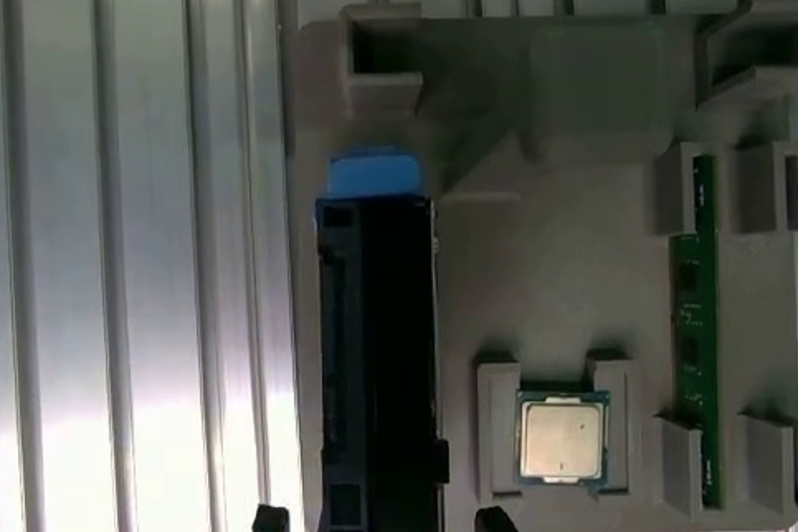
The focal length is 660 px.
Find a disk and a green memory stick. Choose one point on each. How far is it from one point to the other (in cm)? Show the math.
Disk: pixel (379, 346), depth ≈ 12.2 cm
Green memory stick: pixel (693, 329), depth ≈ 25.7 cm
Offset in the image plane ≈ 13.1 cm
Depth offset = 25.7 - 12.2 = 13.5 cm
Total distance = √(offset in the image plane² + depth offset²) = √(13.1² + 13.5²) = 18.8 cm
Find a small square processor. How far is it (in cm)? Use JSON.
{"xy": [559, 438], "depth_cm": 25.8}
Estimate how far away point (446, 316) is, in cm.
27.1
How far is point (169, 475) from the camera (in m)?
0.279
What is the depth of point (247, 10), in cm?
28.0
